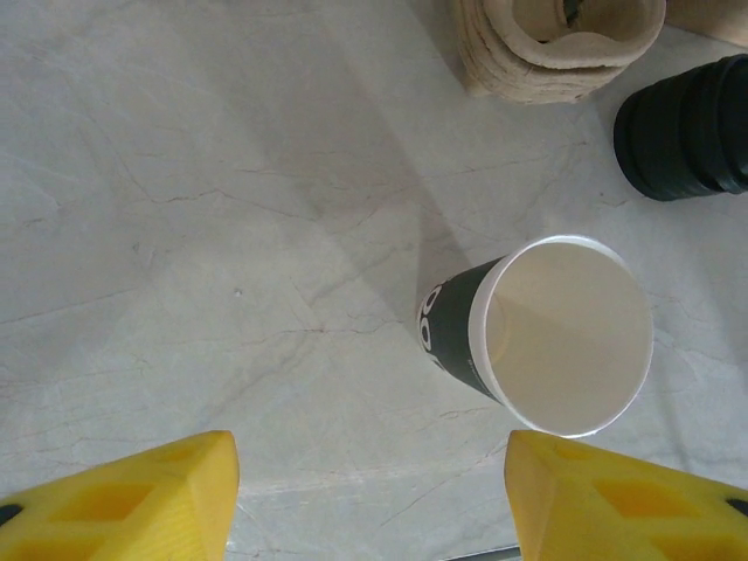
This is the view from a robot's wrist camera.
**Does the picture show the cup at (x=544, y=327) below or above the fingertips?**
In the picture, the cup at (x=544, y=327) is above the fingertips.

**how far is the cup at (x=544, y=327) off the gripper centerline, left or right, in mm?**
About 105 mm right.

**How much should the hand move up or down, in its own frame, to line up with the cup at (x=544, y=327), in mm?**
You'd move 71 mm down.

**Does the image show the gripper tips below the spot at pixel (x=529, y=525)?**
No.

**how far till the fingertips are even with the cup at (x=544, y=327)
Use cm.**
16 cm forward.

